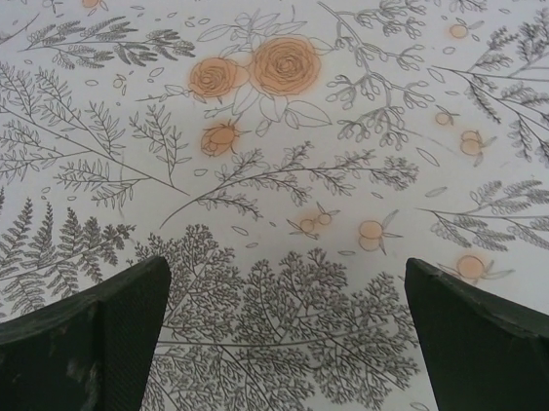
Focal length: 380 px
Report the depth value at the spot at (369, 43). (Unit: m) 0.214 m
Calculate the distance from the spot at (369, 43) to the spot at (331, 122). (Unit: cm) 5.3 cm
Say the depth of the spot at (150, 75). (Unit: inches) 8.9 in
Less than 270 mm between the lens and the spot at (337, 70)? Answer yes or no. Yes
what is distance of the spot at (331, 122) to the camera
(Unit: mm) 203 mm
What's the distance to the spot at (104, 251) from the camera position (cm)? 19.7 cm
